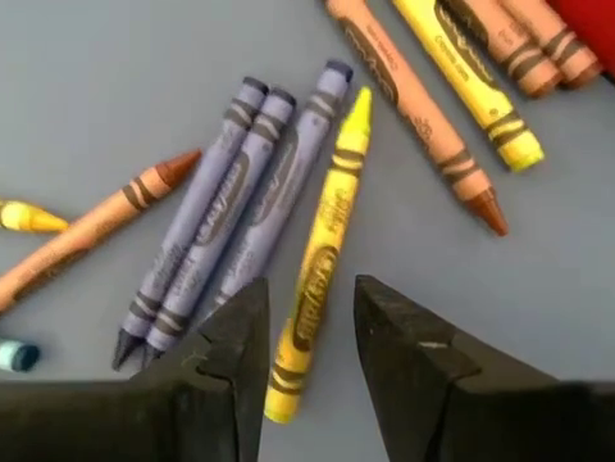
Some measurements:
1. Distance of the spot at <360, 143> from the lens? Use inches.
about 4.4 inches
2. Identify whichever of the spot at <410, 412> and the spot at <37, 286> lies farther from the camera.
the spot at <37, 286>
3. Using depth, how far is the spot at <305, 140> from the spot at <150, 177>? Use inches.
about 1.8 inches
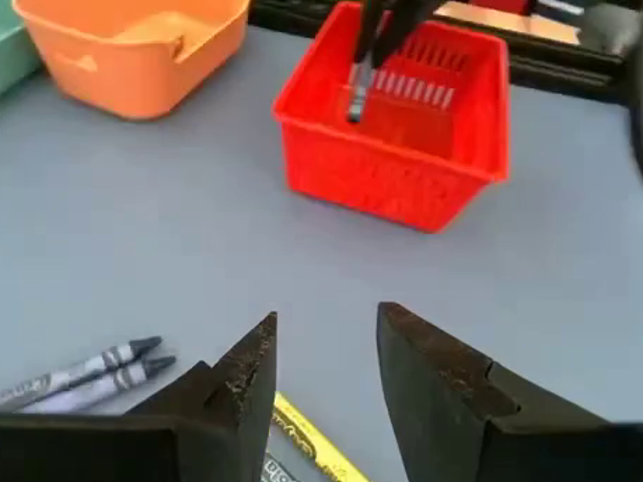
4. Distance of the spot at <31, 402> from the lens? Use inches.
about 6.2 inches
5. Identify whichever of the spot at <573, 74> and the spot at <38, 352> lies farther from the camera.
the spot at <573, 74>
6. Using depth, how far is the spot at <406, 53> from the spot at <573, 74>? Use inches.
about 6.4 inches
